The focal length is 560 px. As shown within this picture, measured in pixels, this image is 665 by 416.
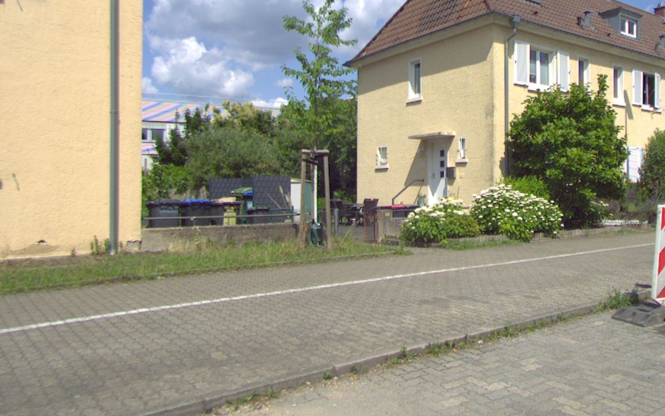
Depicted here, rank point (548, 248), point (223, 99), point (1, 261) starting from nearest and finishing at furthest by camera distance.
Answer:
point (1, 261), point (548, 248), point (223, 99)

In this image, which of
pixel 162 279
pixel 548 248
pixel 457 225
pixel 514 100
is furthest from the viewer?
pixel 514 100

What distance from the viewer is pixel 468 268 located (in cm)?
877

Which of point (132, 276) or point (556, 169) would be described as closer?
point (132, 276)

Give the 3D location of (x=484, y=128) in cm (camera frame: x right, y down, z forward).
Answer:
(467, -234, 1665)

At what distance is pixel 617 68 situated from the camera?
19765mm

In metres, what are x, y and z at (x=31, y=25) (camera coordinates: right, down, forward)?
(-5.00, -2.96, 9.92)

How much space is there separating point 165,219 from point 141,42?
3291 mm

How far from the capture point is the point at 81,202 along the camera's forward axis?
1045 cm

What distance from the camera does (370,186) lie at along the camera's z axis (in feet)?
72.6

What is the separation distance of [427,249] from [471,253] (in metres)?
1.02

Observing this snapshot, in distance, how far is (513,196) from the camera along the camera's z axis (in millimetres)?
13491

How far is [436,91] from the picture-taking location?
18.6m

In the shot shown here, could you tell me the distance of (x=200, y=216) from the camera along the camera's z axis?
38.4 ft

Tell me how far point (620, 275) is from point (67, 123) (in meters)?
9.50

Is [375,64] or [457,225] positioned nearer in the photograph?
[457,225]

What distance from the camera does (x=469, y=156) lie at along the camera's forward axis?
56.4 feet

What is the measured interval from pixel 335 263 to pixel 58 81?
18.6 feet

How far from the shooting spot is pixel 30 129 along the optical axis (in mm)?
9989

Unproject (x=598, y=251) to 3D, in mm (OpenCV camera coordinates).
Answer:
(5330, 855, 10687)

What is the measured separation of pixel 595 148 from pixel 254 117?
27.3 meters

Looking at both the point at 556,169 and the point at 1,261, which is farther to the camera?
the point at 556,169

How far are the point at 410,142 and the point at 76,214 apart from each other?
12.1 metres
